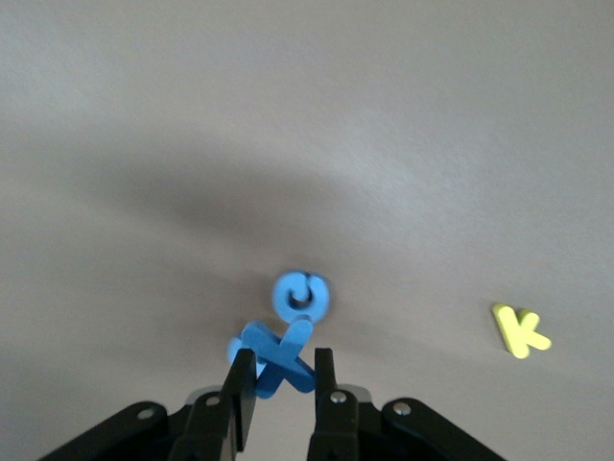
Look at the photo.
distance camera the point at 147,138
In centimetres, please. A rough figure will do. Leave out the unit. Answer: 21
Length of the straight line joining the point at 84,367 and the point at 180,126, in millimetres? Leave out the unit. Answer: 159
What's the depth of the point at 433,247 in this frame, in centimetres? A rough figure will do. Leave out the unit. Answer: 22
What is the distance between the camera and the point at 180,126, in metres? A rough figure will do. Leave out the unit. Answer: 0.21
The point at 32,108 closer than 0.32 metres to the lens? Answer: Yes
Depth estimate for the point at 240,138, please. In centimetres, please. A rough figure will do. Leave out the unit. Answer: 21
